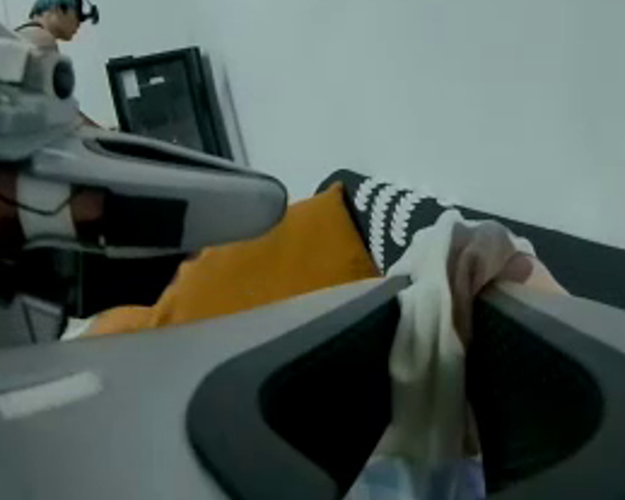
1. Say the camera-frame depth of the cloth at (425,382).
approx. 11.2 centimeters
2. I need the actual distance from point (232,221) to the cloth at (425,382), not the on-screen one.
approx. 10.0 centimeters
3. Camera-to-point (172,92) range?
approx. 140.6 centimeters
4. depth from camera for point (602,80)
approx. 31.2 centimeters
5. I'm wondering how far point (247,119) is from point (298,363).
approx. 137.5 centimeters
